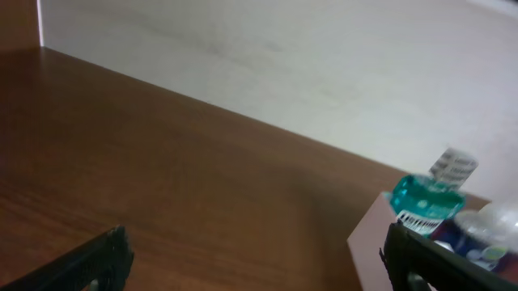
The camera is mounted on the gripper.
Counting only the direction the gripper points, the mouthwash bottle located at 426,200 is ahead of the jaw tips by 160 mm.
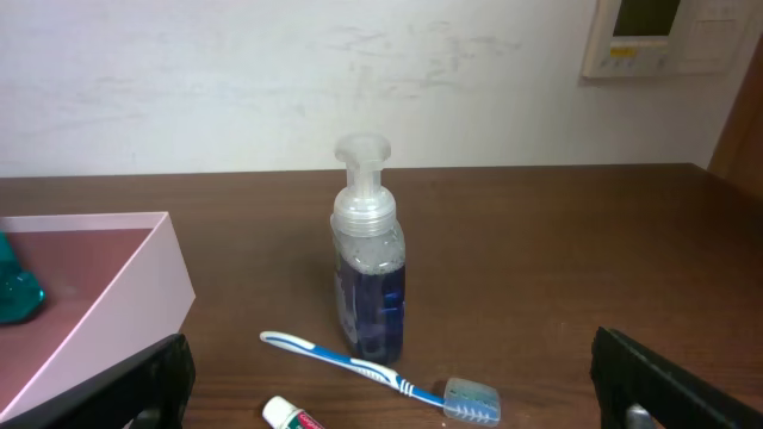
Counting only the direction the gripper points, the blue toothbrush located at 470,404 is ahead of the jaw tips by 104 mm.
